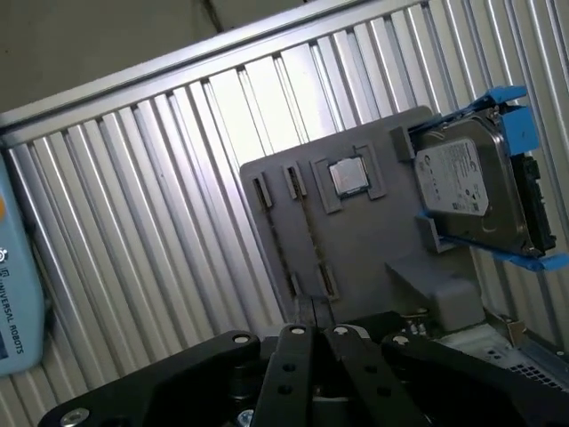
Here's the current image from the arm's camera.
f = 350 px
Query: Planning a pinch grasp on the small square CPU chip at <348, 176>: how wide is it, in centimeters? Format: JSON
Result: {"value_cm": 3.3}
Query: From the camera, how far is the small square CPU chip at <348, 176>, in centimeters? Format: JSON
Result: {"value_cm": 34.8}
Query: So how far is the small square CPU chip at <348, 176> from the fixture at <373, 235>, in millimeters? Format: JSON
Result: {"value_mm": 68}
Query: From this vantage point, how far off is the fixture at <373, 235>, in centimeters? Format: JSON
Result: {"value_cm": 36.5}
